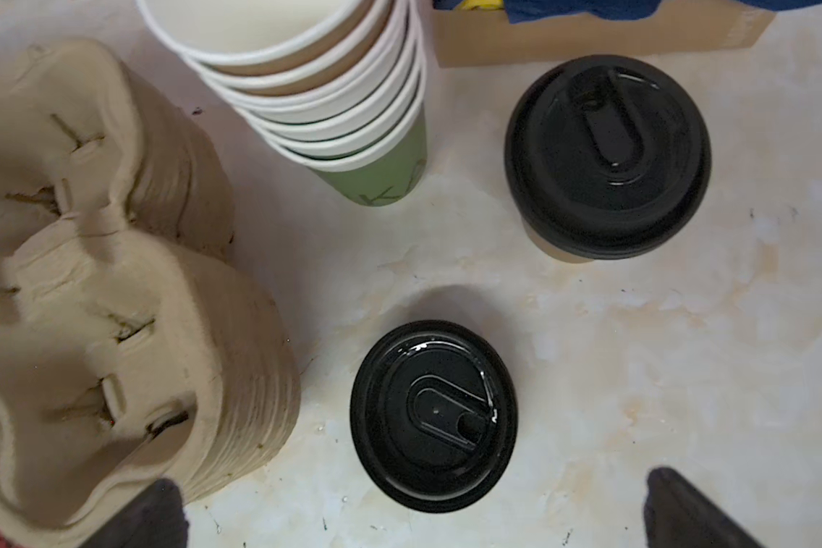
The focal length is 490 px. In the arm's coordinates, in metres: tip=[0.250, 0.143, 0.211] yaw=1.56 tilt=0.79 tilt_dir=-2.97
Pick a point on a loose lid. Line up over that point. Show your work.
Loose lid: pixel (433, 412)
Going straight down, the gripper lands at: (479, 434)
Offset right in the picture ≈ -0.026 m
Offset up in the picture ≈ 0.011 m
Picture right, in the arm's axes = (cos(yaw), sin(yaw)) = (cos(1.56), sin(1.56)) = (0.011, 1.000)
Picture up, in the arm's axes = (-sin(yaw), cos(yaw)) = (-1.000, 0.011)
Move = offset right · picture right + offset up · picture up = -0.026 · (0.011, 1.000) + 0.011 · (-1.000, 0.011) = (-0.011, -0.026) m
Target = tip + move = (0.250, 0.143) + (-0.011, -0.026) = (0.239, 0.117) m
Distance to move = √((-0.011)² + (-0.026)²) = 0.028 m
Lined up already (within 0.02 m)? 0.028 ≥ 0.02, so no
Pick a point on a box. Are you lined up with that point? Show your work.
Box: pixel (603, 36)
Going straight down, the gripper lands at: (479, 434)
Offset right in the picture ≈ 0.086 m
Offset up in the picture ≈ 0.220 m
Picture right, in the arm's axes = (cos(yaw), sin(yaw)) = (cos(1.56), sin(1.56)) = (0.011, 1.000)
Picture up, in the arm's axes = (-sin(yaw), cos(yaw)) = (-1.000, 0.011)
Move = offset right · picture right + offset up · picture up = 0.086 · (0.011, 1.000) + 0.220 · (-1.000, 0.011) = (-0.219, 0.088) m
Target = tip + move = (0.250, 0.143) + (-0.219, 0.088) = (0.031, 0.231) m
Distance to move = √((-0.219)² + 0.088²) = 0.236 m
Lined up (within 0.02 m)? 0.236 ≥ 0.02, so no
